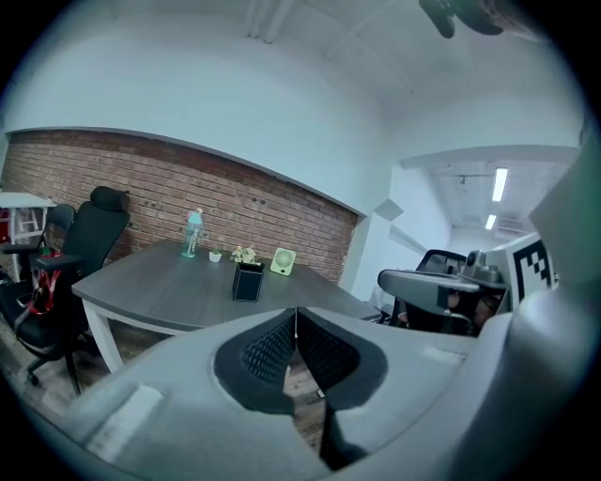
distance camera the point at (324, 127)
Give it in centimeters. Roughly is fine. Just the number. 108
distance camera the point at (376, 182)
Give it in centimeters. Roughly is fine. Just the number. 141
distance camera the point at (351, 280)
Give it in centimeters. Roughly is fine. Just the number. 147
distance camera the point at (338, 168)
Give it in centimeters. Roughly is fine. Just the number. 121
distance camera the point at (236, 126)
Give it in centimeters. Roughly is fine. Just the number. 79
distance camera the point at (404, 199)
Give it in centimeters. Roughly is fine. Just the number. 142
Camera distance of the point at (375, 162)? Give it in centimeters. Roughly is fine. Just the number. 142
